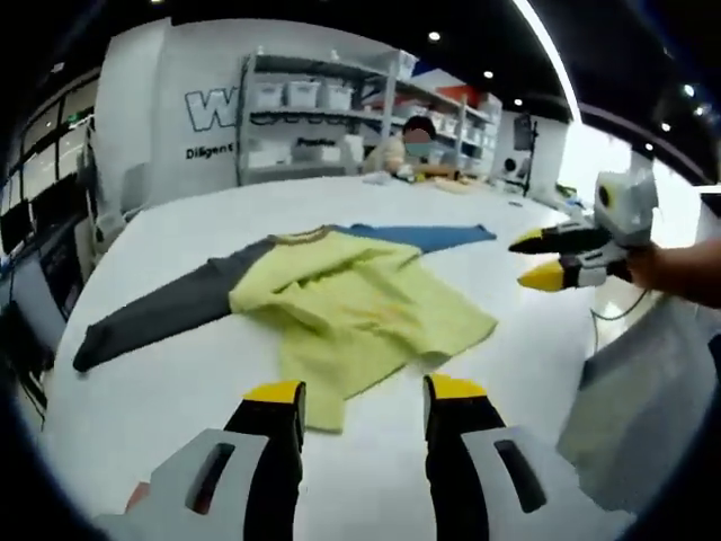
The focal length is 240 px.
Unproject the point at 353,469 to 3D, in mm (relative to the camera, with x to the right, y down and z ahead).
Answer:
(-9, 148, 131)

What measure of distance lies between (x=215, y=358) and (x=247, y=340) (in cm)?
4.2

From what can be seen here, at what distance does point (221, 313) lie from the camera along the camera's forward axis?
0.820 feet

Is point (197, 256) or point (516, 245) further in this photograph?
point (197, 256)

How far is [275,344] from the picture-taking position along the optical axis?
0.23m

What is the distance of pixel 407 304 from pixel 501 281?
0.22 m

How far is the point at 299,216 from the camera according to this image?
575 millimetres

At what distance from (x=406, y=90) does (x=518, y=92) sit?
332.6 centimetres

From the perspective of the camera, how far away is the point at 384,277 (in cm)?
32.4

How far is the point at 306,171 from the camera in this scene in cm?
256.6

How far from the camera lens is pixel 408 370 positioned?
0.719ft

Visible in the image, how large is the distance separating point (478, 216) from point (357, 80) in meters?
2.75

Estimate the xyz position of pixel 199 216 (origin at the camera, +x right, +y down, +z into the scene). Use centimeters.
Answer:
(-47.4, -15.1, 55.6)

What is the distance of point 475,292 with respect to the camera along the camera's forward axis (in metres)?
0.35

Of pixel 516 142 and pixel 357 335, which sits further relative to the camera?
pixel 516 142

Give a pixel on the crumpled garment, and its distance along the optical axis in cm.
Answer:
(349,304), 29.3 cm

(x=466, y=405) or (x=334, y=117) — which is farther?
(x=334, y=117)

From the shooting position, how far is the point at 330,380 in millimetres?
191
